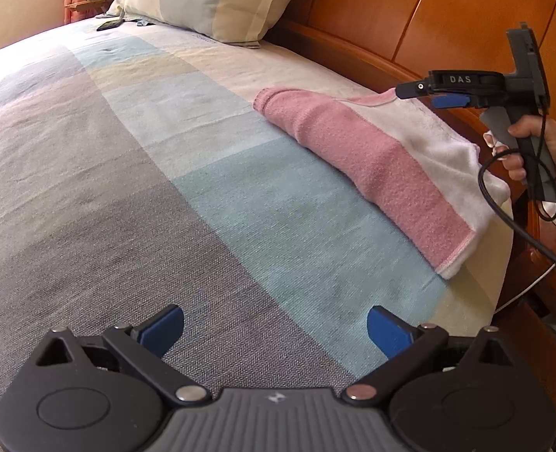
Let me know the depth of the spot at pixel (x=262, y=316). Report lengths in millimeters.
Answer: 190 millimetres
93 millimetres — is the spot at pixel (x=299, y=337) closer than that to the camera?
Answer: nope
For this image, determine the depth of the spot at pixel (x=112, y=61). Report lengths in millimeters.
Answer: 446 millimetres
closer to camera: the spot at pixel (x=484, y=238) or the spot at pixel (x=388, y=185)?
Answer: the spot at pixel (x=388, y=185)
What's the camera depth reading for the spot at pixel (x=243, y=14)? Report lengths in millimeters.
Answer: 579 millimetres
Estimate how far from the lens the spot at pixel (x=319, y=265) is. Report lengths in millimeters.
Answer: 227 millimetres
